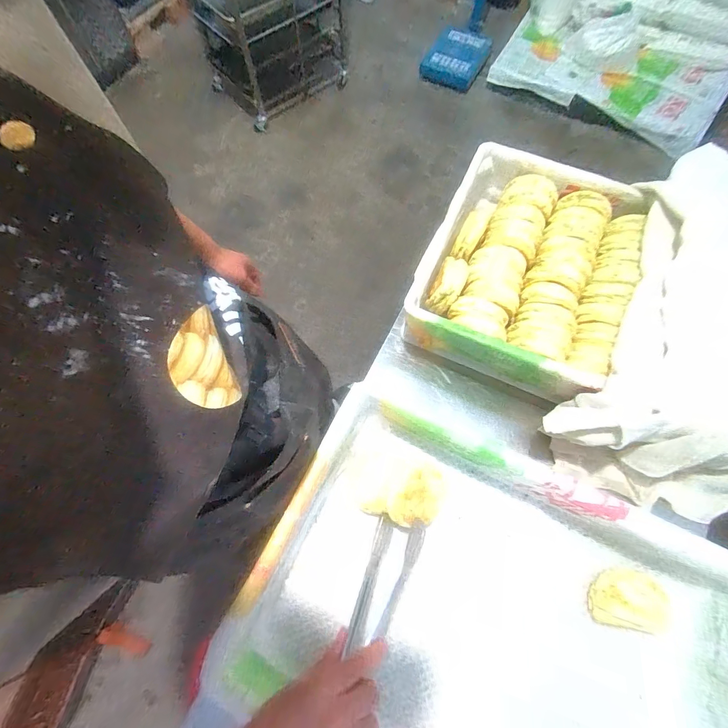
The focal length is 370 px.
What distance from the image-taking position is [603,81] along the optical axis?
2.015 meters

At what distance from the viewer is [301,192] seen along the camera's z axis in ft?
6.652

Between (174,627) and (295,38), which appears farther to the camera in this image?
(295,38)

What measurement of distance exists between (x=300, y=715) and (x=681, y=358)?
0.622m

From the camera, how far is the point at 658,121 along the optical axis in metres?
1.937

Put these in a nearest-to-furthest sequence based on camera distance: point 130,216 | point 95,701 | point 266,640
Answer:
1. point 130,216
2. point 266,640
3. point 95,701

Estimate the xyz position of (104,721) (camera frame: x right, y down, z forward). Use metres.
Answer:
(-0.787, 1.083, 1.133)

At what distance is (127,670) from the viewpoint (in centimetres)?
118.8

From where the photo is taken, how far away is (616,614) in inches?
20.42

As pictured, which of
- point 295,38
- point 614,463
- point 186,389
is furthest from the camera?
point 295,38

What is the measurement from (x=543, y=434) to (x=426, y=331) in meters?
0.264

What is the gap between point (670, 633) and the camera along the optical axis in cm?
52.6

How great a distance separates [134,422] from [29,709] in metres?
1.429

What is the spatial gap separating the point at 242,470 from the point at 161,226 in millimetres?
240

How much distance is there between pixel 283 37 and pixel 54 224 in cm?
256.7

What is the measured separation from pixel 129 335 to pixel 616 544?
682 millimetres

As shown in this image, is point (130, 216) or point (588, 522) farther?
point (588, 522)

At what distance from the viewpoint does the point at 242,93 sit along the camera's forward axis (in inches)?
85.28

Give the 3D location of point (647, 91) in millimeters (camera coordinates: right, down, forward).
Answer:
(1524, -1464, 2004)

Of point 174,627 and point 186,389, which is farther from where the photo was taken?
point 174,627

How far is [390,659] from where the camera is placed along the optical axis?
52.9cm

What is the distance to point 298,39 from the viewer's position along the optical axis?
210.2 cm

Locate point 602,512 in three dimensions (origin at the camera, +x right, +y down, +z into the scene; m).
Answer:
(0.314, 0.195, 0.491)
